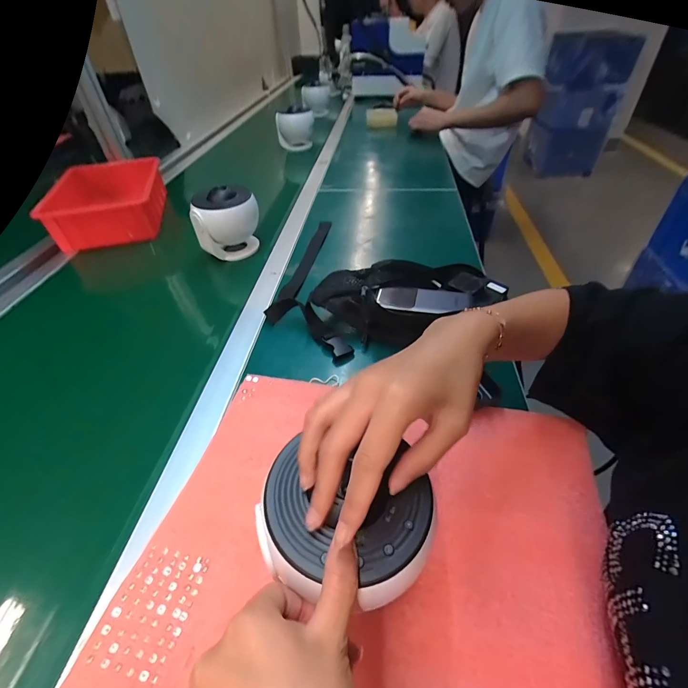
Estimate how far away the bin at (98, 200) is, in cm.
81.1
